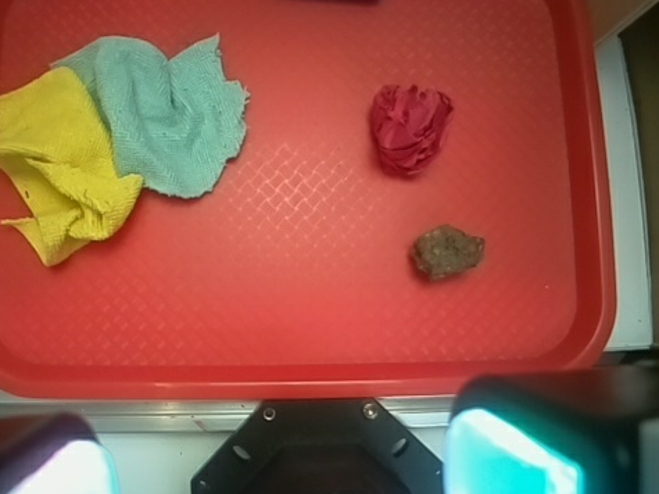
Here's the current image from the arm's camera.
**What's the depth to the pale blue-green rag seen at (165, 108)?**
Approximately 10.6 inches

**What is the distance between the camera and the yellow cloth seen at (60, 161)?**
Approximately 9.6 inches

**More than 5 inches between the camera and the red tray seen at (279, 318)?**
Yes

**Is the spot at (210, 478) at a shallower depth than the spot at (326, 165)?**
Yes

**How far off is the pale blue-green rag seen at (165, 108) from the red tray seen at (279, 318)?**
Approximately 5.7 inches

